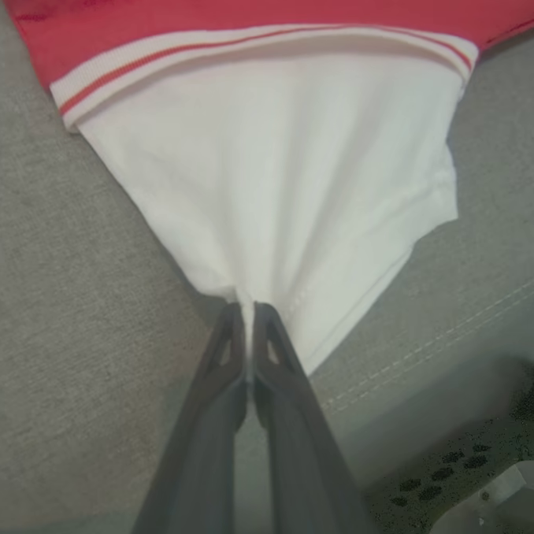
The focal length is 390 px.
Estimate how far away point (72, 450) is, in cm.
12.5
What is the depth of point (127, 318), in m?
0.134
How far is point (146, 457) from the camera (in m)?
0.131
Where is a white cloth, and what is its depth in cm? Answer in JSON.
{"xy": [272, 150], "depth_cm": 14.1}
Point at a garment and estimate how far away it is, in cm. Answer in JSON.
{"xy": [258, 101], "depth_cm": 14.5}
